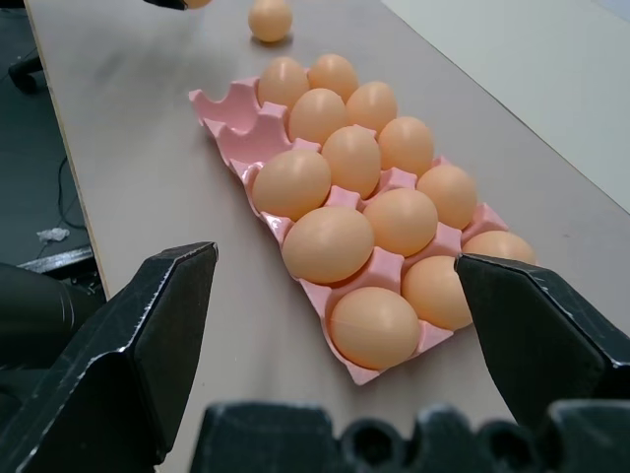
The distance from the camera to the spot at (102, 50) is 35.2 centimetres.
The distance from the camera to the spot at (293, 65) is 28.6 centimetres.
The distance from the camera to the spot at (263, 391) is 18.9 centimetres.
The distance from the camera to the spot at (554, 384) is 6.6 centimetres.
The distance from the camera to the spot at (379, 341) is 17.3 centimetres.
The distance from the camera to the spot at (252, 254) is 23.9 centimetres.
